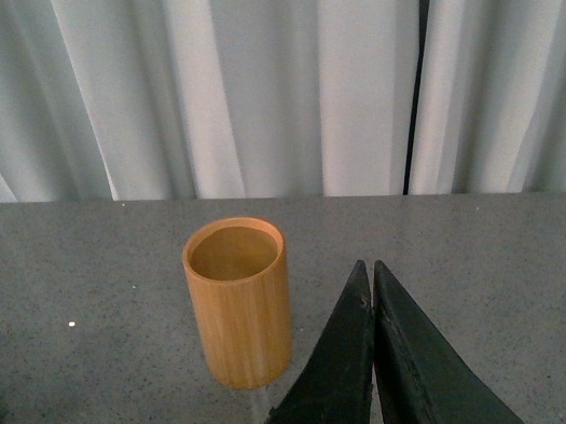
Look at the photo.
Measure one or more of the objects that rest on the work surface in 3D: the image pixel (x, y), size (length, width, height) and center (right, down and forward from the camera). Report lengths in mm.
1. orange cup: [236, 270]; [78, 77, 133]; [-34, 83, 386] mm

